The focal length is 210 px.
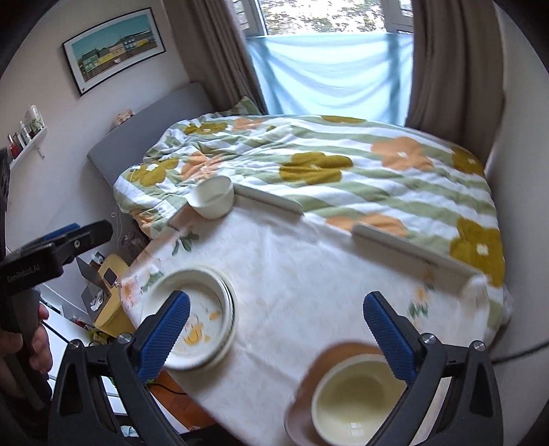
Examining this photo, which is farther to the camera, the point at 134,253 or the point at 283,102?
the point at 283,102

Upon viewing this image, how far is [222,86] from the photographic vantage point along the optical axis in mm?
1385

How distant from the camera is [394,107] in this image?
1.03 metres

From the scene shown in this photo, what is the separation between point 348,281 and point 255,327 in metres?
0.16

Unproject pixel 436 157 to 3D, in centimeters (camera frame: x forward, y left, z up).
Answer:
(70.4, -73.7, 35.4)

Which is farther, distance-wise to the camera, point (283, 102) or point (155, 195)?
point (283, 102)

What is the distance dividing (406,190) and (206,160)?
98.5 centimetres

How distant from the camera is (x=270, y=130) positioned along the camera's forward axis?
1.05 metres

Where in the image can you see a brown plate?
[311, 381]

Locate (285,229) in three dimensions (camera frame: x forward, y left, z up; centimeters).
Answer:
(40.7, -2.0, 1.1)

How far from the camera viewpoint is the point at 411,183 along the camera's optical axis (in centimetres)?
66.1

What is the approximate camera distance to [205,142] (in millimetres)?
1092

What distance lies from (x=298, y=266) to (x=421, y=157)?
0.81 meters

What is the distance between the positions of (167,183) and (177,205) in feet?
0.59

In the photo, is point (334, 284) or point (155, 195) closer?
point (334, 284)

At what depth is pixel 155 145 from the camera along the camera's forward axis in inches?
42.98

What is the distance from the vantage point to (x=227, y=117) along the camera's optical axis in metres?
1.34

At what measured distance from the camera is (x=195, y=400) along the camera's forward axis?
9.06 inches

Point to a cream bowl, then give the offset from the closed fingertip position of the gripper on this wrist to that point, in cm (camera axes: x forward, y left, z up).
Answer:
(359, 400), offset (5.6, -10.3, -16.9)
